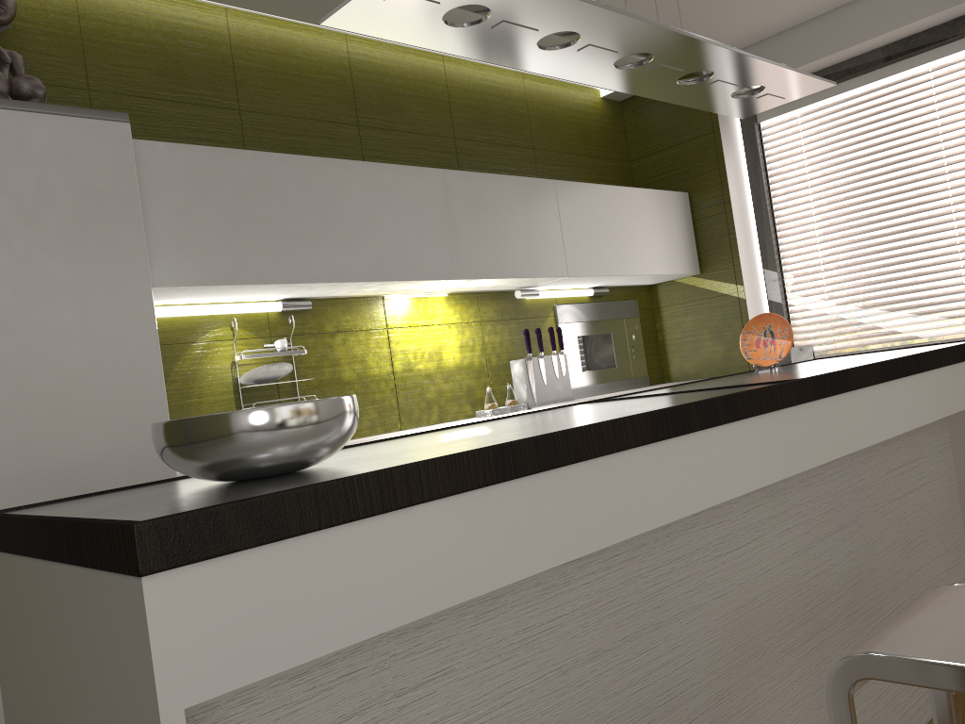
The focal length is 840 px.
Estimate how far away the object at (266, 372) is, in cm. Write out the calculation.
Endpoints: (240, 382), (292, 366)
Physical span: about 18.7 cm
Apparent span = sqrt((292 - 240)^2 + (382 - 366)^2) = 54 px
Depth = focal length * physical span / apparent span = 840 * 18.7 / 54 = 290.9 cm
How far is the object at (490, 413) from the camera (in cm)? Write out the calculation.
Endpoints: (475, 415), (510, 409)
Physical span: about 14.8 cm
Apparent span = sqrt((510 - 475)^2 + (415 - 409)^2) = 36 px
Depth = focal length * physical span / apparent span = 840 * 14.8 / 36 = 345.3 cm
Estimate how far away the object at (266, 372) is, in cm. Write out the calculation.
Endpoints: (240, 382), (292, 366)
Physical span: about 18.7 cm
Apparent span = sqrt((292 - 240)^2 + (382 - 366)^2) = 54 px
Depth = focal length * physical span / apparent span = 840 * 18.7 / 54 = 290.9 cm
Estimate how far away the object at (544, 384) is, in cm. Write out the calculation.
Endpoints: (512, 385), (569, 374)
Physical span: about 26.2 cm
Apparent span = sqrt((569 - 512)^2 + (385 - 374)^2) = 58 px
Depth = focal length * physical span / apparent span = 840 * 26.2 / 58 = 379.4 cm
